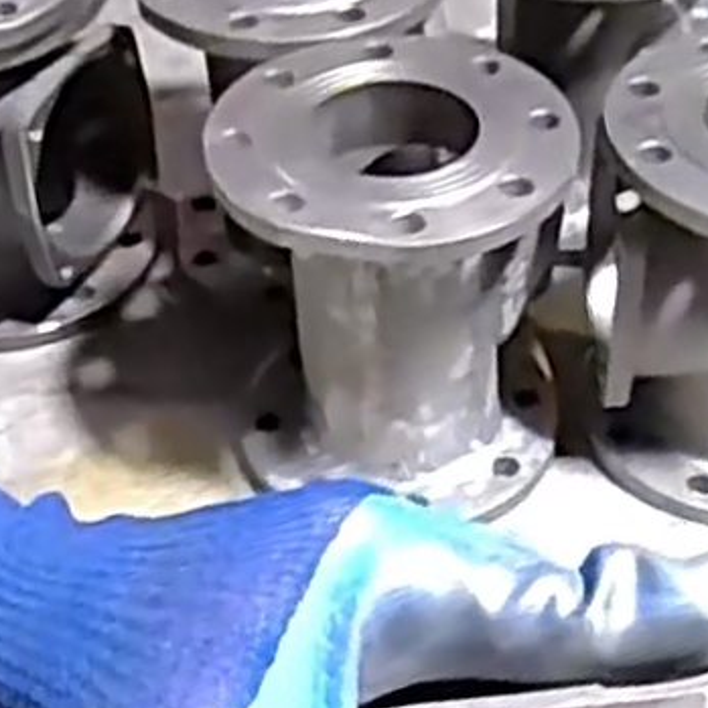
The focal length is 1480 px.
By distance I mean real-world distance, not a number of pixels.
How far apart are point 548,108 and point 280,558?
664mm

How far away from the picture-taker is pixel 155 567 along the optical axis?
0.901ft

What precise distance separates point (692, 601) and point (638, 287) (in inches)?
25.77

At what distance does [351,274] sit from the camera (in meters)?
0.907

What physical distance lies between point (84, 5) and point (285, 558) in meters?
0.806

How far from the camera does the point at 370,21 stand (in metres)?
0.978

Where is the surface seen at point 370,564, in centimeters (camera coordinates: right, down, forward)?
(0.3, 3.8, 26.6)

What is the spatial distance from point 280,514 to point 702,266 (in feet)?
2.041

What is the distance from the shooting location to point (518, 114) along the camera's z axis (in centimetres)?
88.7

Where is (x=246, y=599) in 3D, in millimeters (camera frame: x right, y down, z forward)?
(-19, 44, 264)

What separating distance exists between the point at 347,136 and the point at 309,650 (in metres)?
0.701

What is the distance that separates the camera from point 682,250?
0.861m

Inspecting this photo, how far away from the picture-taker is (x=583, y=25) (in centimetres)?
109.1

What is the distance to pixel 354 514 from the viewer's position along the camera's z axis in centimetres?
27.0

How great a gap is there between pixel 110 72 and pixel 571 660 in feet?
2.974

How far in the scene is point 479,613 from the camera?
0.264 meters

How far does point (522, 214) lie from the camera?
821 mm

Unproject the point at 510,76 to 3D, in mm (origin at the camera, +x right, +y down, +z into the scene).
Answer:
(98, -173, 920)
